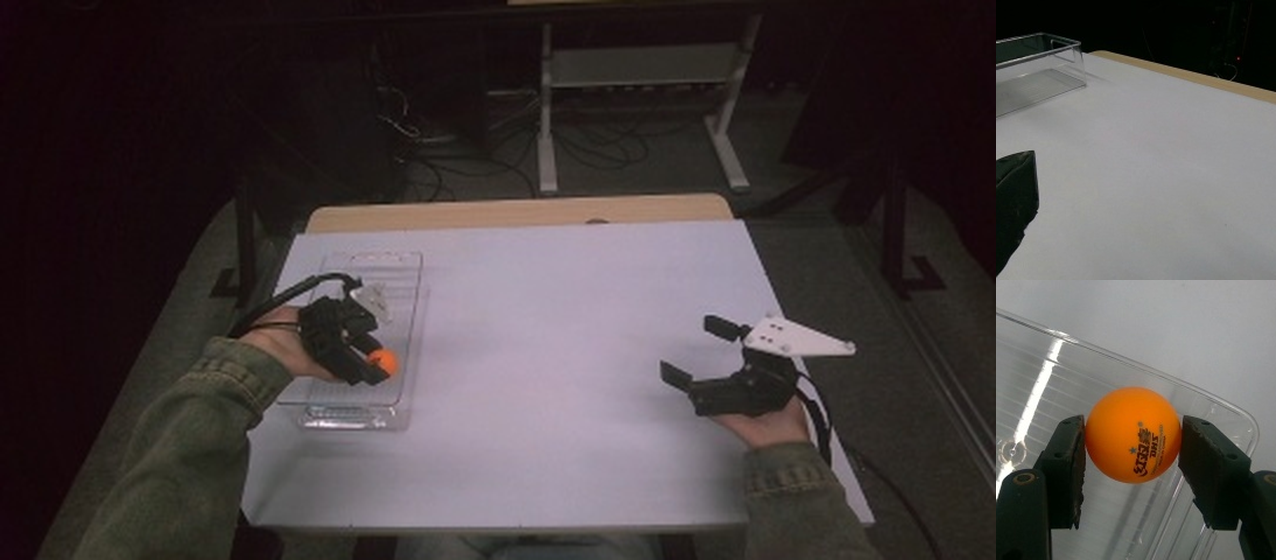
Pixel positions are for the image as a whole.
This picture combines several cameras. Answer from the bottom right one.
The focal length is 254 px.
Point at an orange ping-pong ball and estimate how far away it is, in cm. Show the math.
Position in the image: (1133, 434)
Endpoints: (1133, 387), (1133, 483)
Size in the image = 483 - 387 = 96 px
True size ≈ 3.2 cm
Depth = focal length * true size / size in the image = 254 * 3.2 / 96 = 8.5 cm
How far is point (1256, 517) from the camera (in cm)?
6.4
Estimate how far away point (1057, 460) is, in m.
0.070
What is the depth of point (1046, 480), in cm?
7.1
